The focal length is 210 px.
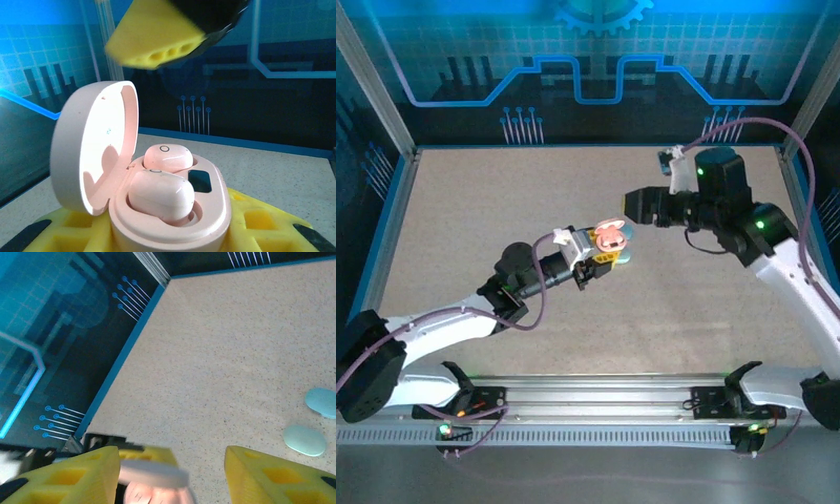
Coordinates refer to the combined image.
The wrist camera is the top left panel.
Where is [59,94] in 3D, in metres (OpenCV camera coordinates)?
(-0.332, -0.097, 0.625)

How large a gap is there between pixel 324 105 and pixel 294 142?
0.444ft

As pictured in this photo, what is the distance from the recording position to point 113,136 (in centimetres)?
8.9

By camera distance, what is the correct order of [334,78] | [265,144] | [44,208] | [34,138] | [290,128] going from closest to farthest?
[44,208], [334,78], [34,138], [290,128], [265,144]

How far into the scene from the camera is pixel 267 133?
2.116 feet

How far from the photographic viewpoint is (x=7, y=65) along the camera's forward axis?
49.8cm

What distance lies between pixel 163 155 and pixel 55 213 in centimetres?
4.2

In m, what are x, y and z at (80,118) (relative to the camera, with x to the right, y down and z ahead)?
(-0.021, -0.002, 0.049)

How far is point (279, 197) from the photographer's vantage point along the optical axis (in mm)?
429

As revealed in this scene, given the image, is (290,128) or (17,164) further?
(290,128)

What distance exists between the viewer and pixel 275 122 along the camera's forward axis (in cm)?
62.0

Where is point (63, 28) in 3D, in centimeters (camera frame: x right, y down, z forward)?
(-31.6, -29.5, 61.4)

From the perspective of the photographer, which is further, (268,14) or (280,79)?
(280,79)

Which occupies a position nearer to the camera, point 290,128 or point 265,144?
point 290,128

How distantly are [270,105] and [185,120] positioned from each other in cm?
29.0

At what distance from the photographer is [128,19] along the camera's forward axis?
133 mm

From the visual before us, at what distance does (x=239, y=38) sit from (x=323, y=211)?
18.23 inches

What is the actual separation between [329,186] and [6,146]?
0.770 m

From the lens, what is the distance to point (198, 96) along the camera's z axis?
0.702 meters

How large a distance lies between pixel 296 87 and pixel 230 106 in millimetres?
191

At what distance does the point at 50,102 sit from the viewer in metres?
0.601

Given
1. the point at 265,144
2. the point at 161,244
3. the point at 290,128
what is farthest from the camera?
the point at 265,144

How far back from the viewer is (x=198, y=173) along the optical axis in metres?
0.078
